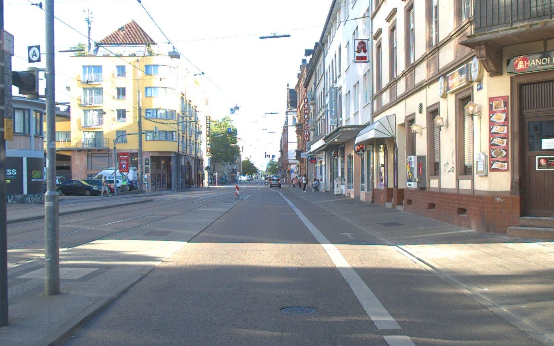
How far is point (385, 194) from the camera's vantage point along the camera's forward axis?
950 inches

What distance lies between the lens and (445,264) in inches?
360

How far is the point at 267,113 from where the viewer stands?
60434 millimetres

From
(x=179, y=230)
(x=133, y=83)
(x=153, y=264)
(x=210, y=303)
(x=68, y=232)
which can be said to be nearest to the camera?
(x=210, y=303)

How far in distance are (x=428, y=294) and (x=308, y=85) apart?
210 feet

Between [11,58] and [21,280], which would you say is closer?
[11,58]

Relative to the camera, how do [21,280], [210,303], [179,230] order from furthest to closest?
[179,230] > [21,280] > [210,303]

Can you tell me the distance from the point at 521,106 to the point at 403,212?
8.28 metres

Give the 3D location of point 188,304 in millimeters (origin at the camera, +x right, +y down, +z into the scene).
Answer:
(-1073, 1527, 6589)

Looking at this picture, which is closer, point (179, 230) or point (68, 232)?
point (179, 230)

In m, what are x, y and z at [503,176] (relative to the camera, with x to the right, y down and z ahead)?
(5.24, 0.07, 12.37)

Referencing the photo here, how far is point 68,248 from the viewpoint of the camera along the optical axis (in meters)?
12.7

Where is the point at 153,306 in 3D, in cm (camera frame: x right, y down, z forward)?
(-147, 153, 646)

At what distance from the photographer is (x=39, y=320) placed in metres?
5.67

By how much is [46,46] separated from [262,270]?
4.48 metres

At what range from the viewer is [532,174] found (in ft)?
39.7

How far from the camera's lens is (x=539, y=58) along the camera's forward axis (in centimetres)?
1159

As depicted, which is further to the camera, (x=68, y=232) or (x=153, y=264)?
(x=68, y=232)

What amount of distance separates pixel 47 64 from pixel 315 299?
14.0 ft

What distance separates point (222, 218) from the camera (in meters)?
20.6

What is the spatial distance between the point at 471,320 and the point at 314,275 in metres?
2.92

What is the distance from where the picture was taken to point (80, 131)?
71088 mm

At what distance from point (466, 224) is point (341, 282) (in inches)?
290
